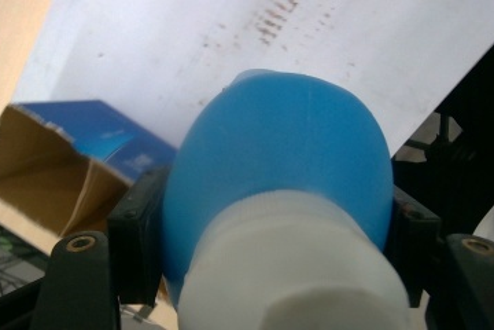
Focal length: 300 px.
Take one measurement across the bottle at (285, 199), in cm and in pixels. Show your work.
Physical size ≈ 6.2 cm
Edges: (165, 199), (391, 199)
Apparent size = 391 - 165 = 226 px
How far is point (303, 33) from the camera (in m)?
0.379
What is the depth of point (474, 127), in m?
0.505
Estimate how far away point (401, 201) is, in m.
0.083
